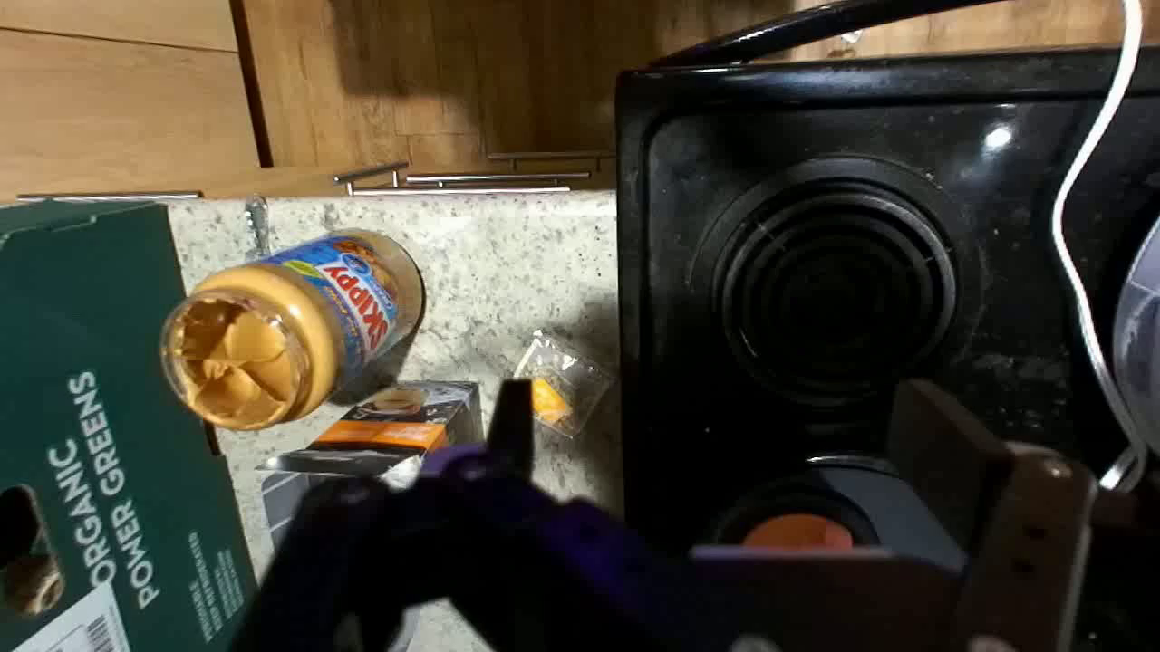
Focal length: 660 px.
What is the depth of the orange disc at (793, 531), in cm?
31.7
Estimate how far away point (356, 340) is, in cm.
43.2
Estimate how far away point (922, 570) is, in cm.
9.3
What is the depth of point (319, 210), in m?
0.538
